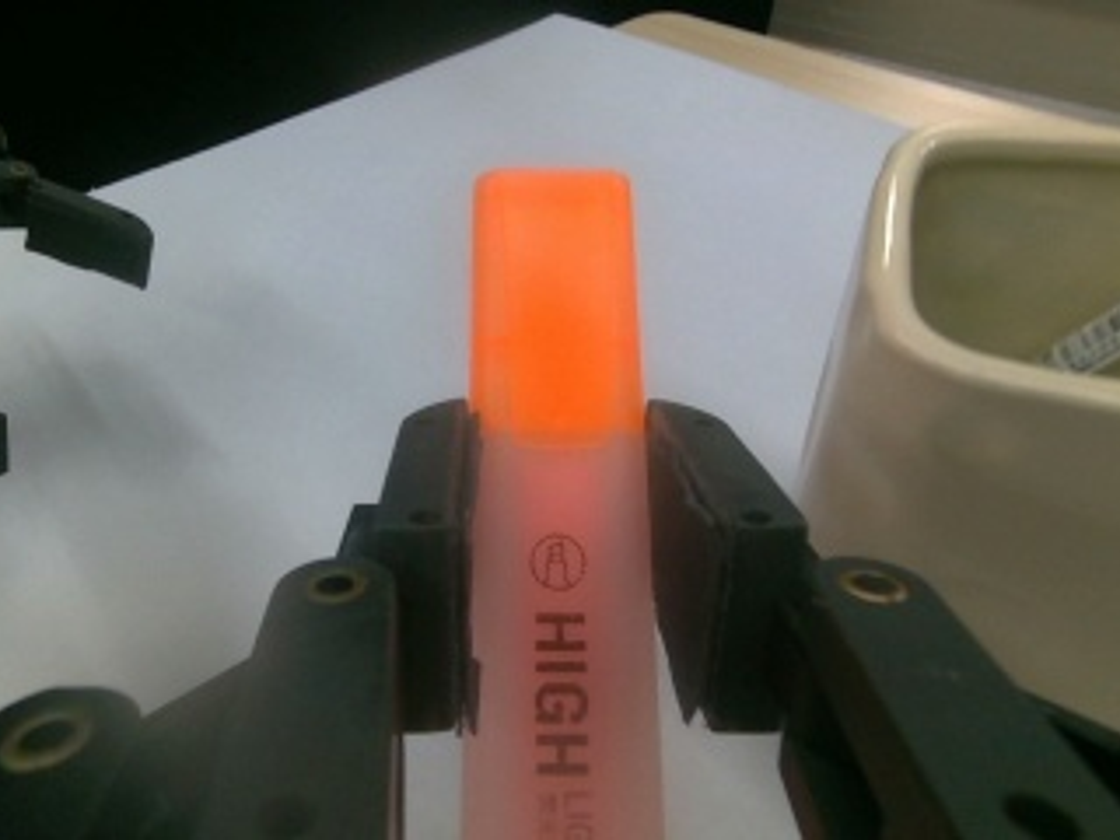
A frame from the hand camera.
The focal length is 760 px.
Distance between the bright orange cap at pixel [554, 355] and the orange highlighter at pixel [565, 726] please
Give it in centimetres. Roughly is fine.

4 centimetres

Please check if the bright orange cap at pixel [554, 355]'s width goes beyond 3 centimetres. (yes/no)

no

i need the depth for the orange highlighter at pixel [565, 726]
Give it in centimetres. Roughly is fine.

7 centimetres

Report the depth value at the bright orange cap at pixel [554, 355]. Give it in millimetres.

85 millimetres

